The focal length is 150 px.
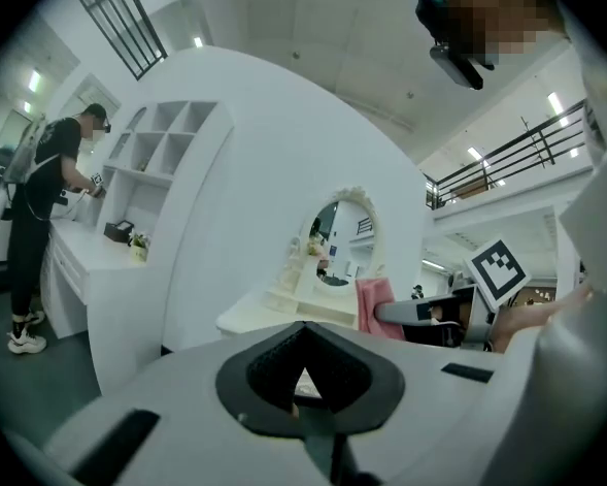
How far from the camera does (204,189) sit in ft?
3.093

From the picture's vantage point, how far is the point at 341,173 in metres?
1.022

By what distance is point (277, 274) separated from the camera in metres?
0.931

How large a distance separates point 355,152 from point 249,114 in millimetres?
907

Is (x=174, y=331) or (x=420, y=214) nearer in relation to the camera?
(x=174, y=331)

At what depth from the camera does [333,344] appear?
7.4 centimetres

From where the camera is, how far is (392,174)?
41.12 inches

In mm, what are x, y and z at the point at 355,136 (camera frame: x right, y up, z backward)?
(407, 839, -1049)

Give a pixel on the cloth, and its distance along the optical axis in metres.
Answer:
(372, 304), 0.198 metres

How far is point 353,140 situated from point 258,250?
1.082 metres

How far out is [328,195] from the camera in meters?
0.995

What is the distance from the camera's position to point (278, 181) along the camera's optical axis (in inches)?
38.95

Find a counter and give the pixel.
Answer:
(76, 246)

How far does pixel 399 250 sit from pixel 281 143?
1.135m

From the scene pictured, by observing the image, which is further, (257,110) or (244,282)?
(257,110)

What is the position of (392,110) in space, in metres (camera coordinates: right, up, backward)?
(2.502, 3.729, -3.219)

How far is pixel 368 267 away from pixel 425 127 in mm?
5054

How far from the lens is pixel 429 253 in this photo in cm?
412.0

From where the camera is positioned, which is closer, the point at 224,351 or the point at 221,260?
the point at 224,351
